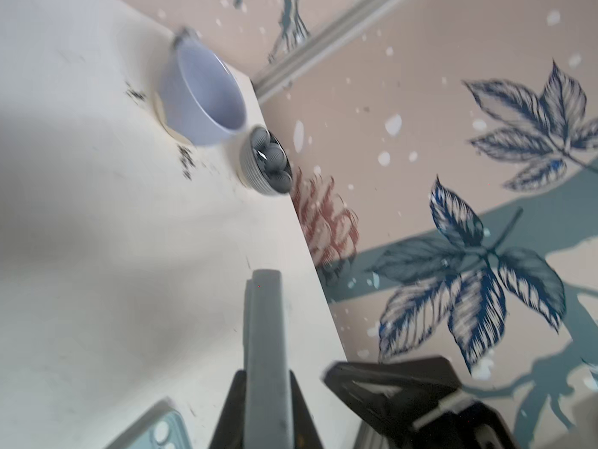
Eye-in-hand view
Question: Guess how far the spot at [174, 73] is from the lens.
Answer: 11.8 in

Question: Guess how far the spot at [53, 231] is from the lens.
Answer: 8.1 in

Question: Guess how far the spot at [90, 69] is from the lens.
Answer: 11.0 in

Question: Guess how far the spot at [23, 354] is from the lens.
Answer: 6.7 in

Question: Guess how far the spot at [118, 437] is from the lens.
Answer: 8.1 in

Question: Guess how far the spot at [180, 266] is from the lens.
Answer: 12.1 in

